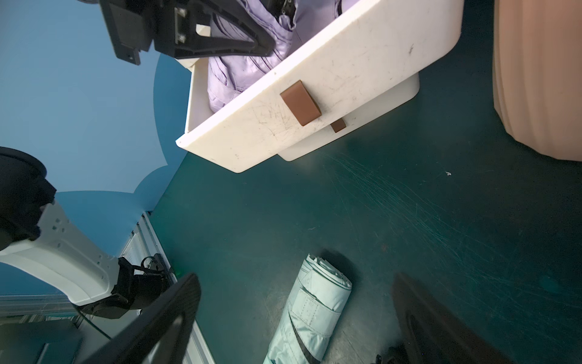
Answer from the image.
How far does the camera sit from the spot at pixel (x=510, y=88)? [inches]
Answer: 7.5 inches.
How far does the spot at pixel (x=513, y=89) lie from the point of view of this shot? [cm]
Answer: 18.8 centimetres.
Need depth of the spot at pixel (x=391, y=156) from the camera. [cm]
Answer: 31.2 centimetres.
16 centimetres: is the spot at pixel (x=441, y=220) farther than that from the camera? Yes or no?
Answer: Yes.
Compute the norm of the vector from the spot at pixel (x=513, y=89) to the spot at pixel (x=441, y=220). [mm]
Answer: 141 millimetres.
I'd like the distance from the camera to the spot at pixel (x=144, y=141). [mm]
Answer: 664 millimetres.
